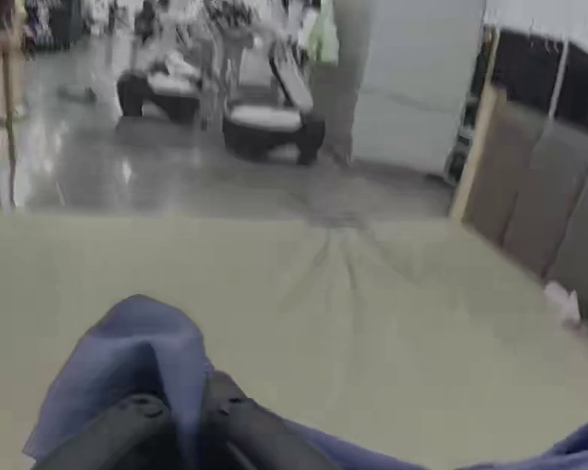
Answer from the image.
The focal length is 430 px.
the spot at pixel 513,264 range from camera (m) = 1.046
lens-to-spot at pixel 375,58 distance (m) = 2.949
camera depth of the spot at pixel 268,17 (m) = 2.603
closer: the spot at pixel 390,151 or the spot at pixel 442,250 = spot at pixel 442,250
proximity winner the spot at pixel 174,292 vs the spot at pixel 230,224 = spot at pixel 174,292
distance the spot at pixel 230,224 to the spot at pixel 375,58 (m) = 2.494
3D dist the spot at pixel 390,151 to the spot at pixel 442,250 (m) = 2.384
